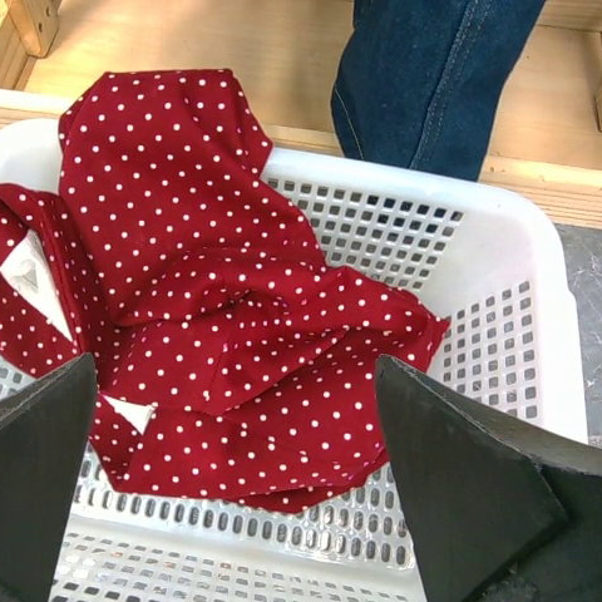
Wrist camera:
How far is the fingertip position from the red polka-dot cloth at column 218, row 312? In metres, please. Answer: 0.13 metres.
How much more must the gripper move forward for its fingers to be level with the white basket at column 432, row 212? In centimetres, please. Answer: 15 centimetres.
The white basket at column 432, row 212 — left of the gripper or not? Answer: No.
